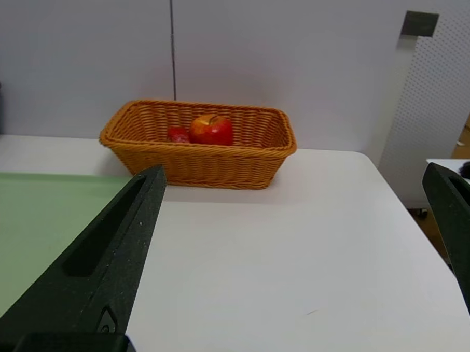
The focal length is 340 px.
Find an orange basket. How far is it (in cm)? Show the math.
Location: (239, 166)
Edge pixels: (99, 138), (294, 151)
Size in pixels = √((294 − 99)² + (151 − 138)²) = 195 px
Real size ≈ 27.7 cm
Depth = focal length × real size / size in pixels = 340 × 27.7 / 195 = 48.3 cm
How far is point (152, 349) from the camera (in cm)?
30.9
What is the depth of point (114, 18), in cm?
55.0
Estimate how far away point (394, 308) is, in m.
0.38
